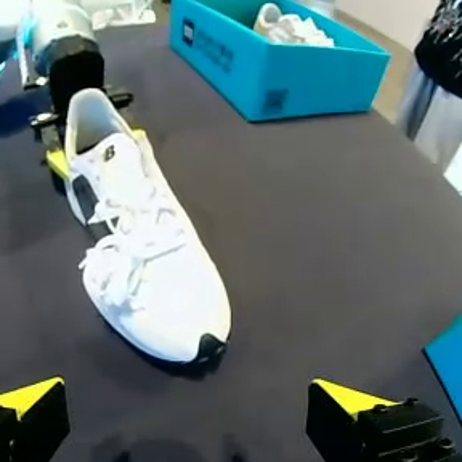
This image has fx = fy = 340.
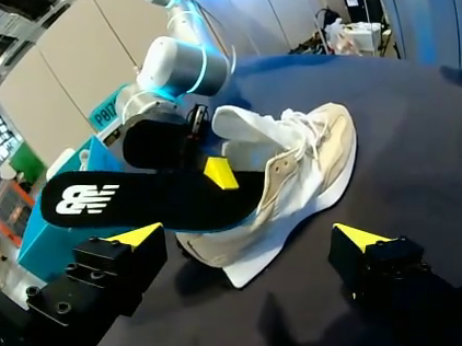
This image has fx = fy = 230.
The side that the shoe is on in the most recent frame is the right.
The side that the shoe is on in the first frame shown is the left.
